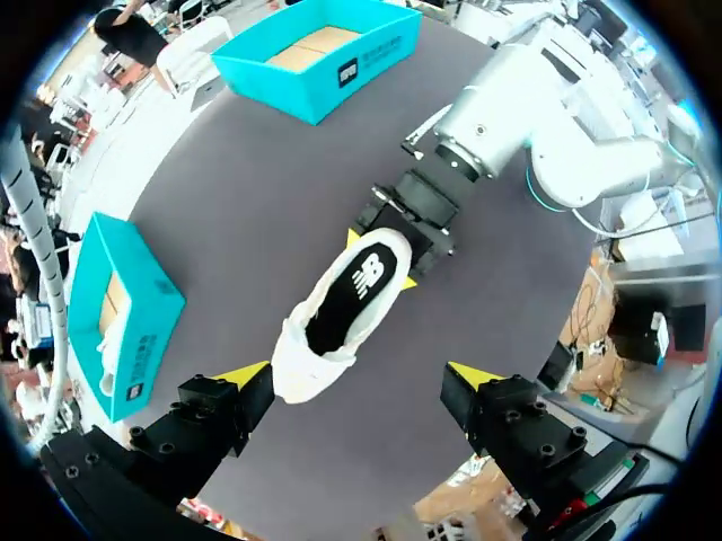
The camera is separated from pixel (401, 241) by 25.2 cm.
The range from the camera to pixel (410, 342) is 36.2 cm.
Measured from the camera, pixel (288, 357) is 28.3 cm away.
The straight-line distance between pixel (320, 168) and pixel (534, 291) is 45.0 cm.
